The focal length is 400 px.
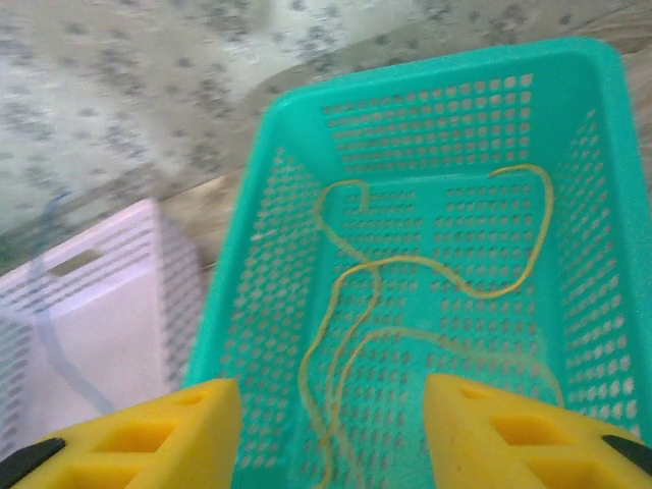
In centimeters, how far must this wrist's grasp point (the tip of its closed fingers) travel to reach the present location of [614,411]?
18.4

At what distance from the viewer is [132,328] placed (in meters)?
0.43

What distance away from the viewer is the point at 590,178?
25.0 cm

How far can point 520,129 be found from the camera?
1.040 feet

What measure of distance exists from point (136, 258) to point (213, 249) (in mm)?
89

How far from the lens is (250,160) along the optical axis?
13.00 inches

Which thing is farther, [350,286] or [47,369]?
[47,369]

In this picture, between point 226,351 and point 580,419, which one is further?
point 226,351

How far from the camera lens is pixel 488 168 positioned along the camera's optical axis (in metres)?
0.35

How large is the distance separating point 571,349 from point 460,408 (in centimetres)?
23.1

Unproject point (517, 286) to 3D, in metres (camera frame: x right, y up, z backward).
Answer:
(0.145, -0.032, -0.302)

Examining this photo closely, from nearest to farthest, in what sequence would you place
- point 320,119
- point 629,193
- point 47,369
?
1. point 629,193
2. point 320,119
3. point 47,369

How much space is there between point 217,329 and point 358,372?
0.394ft

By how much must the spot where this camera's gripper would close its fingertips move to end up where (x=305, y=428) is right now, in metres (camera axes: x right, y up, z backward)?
(-0.019, -0.111, -0.224)

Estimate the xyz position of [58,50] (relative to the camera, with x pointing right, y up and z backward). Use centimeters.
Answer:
(-23.1, 16.7, -33.8)

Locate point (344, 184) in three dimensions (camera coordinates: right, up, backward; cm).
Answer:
(1.8, 6.1, -40.7)

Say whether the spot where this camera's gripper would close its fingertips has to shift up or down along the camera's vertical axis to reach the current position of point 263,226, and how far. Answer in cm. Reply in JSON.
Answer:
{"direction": "up", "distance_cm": 5.0}

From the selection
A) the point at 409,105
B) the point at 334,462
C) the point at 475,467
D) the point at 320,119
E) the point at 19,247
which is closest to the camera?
the point at 475,467

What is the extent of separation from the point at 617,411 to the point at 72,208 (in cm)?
57.6

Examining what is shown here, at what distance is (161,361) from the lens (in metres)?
0.30

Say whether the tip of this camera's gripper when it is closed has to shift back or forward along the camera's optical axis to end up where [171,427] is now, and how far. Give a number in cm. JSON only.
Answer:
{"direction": "back", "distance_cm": 2.3}

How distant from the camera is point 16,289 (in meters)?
0.44

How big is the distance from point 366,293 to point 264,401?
0.399ft

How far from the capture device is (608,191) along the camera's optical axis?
8.71 inches

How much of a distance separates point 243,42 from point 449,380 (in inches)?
14.18

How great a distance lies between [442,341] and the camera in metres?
0.31
